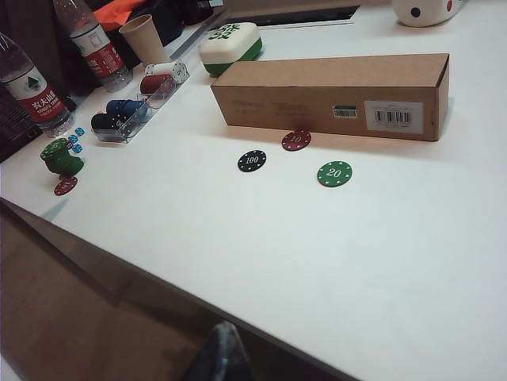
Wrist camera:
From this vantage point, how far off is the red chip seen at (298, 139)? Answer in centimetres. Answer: It's 46.3 cm away.
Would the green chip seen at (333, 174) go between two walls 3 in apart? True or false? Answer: true
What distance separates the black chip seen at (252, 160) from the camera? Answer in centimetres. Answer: 46.4 cm.
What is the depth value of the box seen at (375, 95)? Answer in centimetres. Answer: Estimated at 38.3 cm.
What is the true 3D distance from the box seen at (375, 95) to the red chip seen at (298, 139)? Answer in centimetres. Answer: 11.4 cm
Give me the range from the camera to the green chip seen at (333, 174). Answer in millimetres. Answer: That's 400 mm.
